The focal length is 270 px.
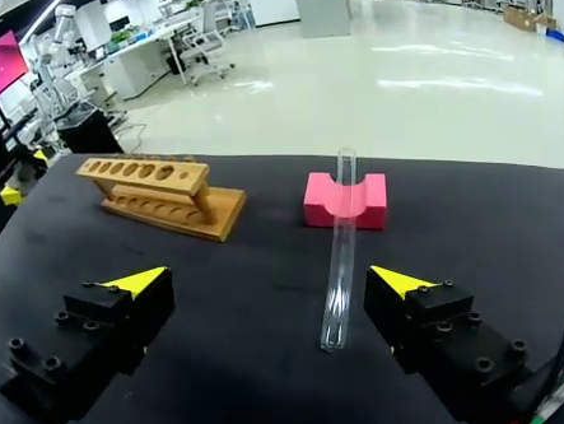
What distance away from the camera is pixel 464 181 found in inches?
10.66

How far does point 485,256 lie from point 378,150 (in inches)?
56.06

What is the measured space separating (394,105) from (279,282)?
1962mm

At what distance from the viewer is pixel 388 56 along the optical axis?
7.758ft

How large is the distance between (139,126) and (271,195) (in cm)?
267.4

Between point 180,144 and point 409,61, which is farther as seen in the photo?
point 409,61

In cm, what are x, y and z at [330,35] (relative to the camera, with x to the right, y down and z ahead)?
(67.7, -236.5, 302.5)

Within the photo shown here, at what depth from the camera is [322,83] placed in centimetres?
219.0

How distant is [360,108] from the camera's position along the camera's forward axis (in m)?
1.83

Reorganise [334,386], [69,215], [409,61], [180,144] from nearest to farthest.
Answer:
1. [334,386]
2. [69,215]
3. [180,144]
4. [409,61]

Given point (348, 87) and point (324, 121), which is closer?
point (324, 121)

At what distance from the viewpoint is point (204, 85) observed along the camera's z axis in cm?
271.5

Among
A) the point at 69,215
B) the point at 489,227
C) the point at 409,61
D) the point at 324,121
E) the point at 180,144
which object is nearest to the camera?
the point at 489,227

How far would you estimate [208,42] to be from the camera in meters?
2.61

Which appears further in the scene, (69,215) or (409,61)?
(409,61)

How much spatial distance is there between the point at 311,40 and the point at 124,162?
144.77 inches

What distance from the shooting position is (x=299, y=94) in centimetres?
213.5

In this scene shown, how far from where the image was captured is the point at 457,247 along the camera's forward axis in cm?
22.5

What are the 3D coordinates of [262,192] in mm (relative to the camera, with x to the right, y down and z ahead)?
(-23, -23, 327)

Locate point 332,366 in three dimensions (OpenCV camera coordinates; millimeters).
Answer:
(41, 125, 189)

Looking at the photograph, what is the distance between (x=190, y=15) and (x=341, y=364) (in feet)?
14.57

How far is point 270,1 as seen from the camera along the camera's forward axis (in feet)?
12.18

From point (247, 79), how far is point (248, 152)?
4.294ft
